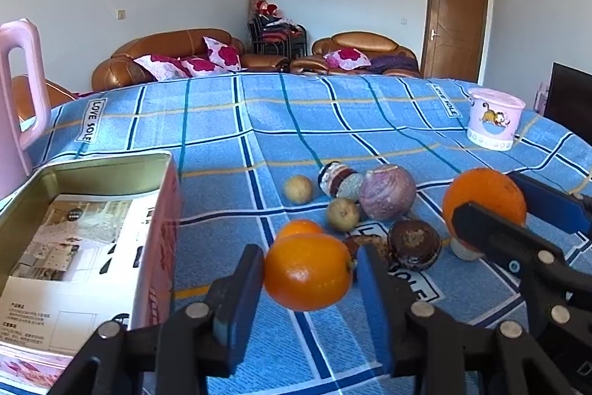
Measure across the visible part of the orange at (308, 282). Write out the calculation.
True size ≈ 3.2 cm
Edge pixels: (308, 233), (308, 310)
Size in the image = 310 - 233 = 77 px
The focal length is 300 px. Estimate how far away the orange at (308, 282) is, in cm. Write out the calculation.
Depth = focal length · true size / size in the image = 300 · 3.2 / 77 = 12.5 cm
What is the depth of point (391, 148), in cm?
38.4
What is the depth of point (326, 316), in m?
0.165
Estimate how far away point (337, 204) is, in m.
0.234
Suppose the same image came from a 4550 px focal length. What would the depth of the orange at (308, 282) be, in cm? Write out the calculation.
Depth = focal length · true size / size in the image = 4550 · 3.2 / 77 = 189.1 cm
